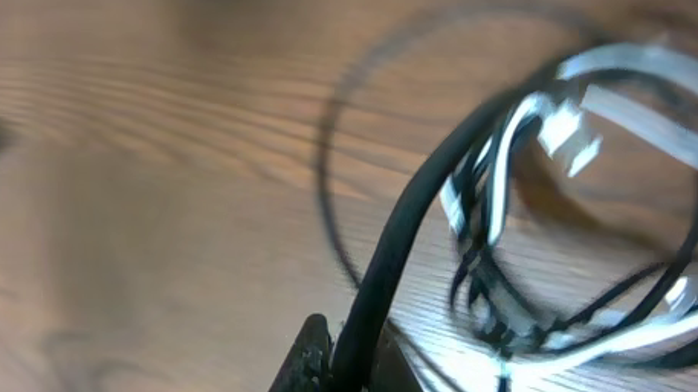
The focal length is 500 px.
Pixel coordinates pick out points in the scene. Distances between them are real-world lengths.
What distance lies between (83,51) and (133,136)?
12.6 centimetres

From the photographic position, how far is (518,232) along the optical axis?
0.886ft

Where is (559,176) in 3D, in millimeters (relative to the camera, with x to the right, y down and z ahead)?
(108, -10, 259)

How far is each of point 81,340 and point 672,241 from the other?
19.66 inches

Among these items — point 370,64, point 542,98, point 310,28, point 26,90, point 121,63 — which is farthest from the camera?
point 26,90

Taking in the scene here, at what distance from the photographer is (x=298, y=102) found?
1.133ft

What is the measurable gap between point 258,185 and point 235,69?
0.305 feet

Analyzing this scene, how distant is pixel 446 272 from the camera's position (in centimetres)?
29.1

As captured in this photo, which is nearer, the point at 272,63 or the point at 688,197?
the point at 688,197

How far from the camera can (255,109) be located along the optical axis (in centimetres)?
36.6

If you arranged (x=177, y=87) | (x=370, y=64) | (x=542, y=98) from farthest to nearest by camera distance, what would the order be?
(x=177, y=87) > (x=370, y=64) > (x=542, y=98)

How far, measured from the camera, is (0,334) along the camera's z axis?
57.3cm

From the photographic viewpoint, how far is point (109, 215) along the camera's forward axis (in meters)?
0.460

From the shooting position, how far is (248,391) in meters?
0.370

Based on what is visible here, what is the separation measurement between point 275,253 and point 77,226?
259 millimetres

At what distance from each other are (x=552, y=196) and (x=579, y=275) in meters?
0.042

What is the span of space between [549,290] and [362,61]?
6.90 inches

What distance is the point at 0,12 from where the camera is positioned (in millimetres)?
582

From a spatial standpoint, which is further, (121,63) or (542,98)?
(121,63)

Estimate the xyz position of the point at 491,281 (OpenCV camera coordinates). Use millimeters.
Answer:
(78, 47, 278)

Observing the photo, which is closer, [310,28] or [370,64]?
[370,64]

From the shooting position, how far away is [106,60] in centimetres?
46.5

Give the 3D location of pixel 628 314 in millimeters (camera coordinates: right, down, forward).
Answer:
(134, 57, 244)
